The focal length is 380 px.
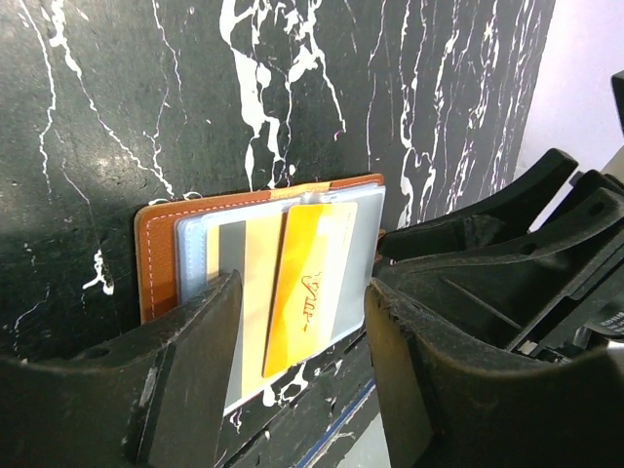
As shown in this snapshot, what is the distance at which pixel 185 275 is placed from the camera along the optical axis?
13.3 centimetres

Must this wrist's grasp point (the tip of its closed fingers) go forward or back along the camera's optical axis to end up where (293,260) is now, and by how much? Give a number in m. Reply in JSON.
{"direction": "forward", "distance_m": 0.024}

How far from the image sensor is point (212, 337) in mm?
105

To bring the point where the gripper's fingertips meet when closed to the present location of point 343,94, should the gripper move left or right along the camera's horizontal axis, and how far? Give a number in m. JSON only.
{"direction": "right", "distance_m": 0.021}

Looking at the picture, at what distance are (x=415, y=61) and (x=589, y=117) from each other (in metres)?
0.442

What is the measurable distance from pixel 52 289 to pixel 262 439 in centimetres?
16.6

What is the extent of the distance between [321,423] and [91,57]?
27.2 centimetres

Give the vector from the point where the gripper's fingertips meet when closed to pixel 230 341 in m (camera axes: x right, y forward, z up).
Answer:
(-0.023, -0.020, -0.017)

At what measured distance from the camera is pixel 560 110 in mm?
545

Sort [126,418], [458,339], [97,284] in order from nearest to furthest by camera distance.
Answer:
[126,418] → [458,339] → [97,284]

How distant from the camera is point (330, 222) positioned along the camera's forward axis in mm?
185

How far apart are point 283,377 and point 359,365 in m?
0.110

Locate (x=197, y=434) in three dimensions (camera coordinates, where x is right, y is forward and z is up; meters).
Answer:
(-0.026, 0.092, -0.048)

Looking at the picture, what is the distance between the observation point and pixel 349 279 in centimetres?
21.7

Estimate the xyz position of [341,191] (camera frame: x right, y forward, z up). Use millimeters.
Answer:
(18, 190, 22)

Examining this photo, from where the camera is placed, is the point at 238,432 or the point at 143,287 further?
the point at 238,432

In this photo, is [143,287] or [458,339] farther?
[143,287]

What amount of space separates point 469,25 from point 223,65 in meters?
0.242

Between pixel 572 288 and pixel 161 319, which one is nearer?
pixel 161 319

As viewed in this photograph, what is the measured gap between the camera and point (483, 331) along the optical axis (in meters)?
0.214

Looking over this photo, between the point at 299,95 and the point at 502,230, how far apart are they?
15.4 cm

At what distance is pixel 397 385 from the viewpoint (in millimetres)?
93

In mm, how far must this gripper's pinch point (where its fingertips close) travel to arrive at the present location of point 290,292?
31

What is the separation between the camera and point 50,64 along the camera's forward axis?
0.093 metres

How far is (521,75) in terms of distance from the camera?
44.7cm

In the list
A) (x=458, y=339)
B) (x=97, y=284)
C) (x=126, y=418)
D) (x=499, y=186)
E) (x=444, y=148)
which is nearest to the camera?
(x=126, y=418)

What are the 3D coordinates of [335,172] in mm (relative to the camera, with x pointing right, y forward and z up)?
(16, 202, 34)
